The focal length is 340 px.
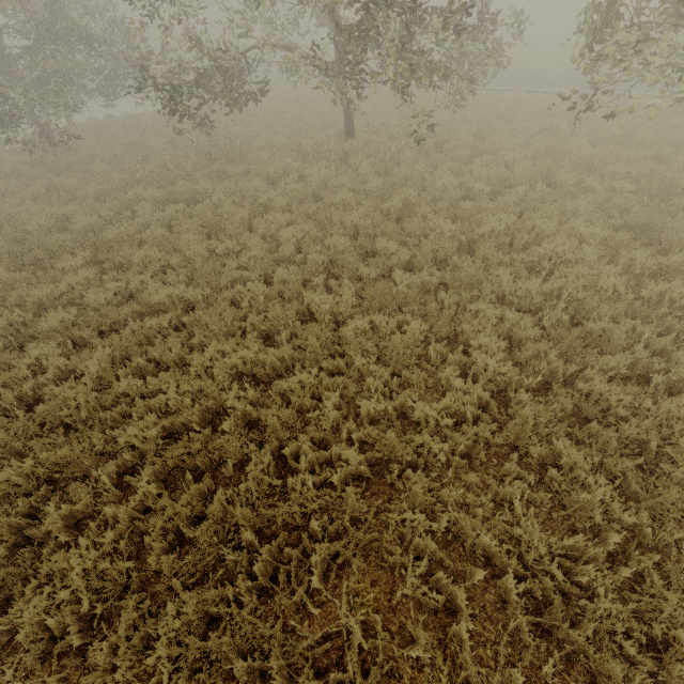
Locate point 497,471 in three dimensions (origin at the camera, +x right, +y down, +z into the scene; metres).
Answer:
(1.89, 1.58, 4.16)

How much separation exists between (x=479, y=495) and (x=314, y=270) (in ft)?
16.9

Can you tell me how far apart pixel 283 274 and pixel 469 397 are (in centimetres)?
442

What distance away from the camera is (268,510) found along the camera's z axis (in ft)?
12.3

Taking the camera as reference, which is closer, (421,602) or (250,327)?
(421,602)

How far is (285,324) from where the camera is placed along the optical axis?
628 cm

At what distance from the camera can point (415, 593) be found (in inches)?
130

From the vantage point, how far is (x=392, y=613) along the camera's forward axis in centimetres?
328

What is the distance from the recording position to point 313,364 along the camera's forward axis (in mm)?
5273

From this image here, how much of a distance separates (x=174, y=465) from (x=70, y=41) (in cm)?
1833

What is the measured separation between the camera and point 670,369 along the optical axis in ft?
15.3

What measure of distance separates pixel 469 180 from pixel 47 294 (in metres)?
10.7

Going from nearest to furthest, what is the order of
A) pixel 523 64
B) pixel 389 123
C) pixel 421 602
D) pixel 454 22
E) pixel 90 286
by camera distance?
1. pixel 421 602
2. pixel 90 286
3. pixel 454 22
4. pixel 389 123
5. pixel 523 64

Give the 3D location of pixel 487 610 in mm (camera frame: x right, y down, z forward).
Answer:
(1378, 2539, 3230)

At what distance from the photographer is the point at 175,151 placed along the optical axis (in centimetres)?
1558

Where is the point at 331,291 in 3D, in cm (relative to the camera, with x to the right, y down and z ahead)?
(-21, -107, 720)

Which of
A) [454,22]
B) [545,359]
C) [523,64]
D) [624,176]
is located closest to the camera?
[545,359]

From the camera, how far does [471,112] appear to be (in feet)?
49.5

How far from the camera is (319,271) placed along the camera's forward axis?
7297mm

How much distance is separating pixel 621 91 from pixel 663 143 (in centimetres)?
894

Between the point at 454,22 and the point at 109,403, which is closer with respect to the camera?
the point at 109,403

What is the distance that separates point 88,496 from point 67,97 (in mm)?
18977
